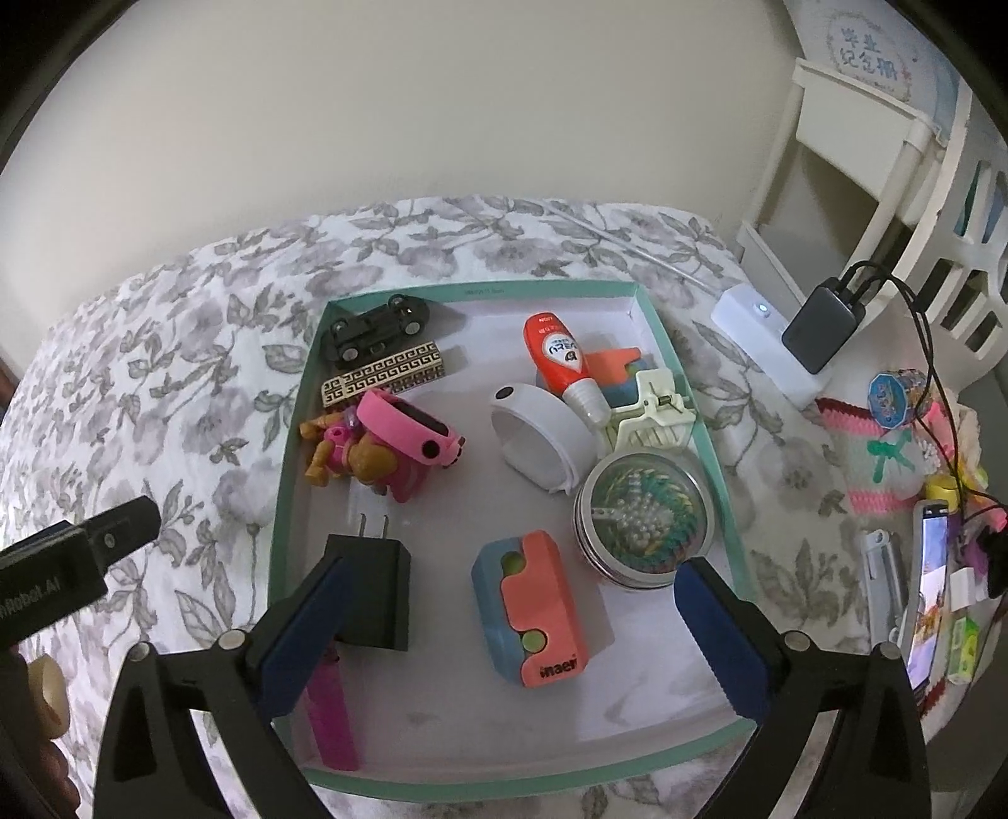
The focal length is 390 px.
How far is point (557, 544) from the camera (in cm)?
19.0
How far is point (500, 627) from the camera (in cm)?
15.4
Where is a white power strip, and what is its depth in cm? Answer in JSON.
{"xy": [740, 314], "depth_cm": 25.9}
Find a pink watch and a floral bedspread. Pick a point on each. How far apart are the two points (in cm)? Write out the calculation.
Pink watch: at (428, 441), depth ≈ 17.3 cm
Floral bedspread: at (190, 365), depth ≈ 24.9 cm
Difference across the image ≈ 25.4 cm
Depth difference = 24.9 − 17.3 = 7.6 cm
Straight-line distance = √(difference across the image² + depth difference²) = √(25.4² + 7.6²) = 26.5 cm
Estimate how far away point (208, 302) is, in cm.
27.9
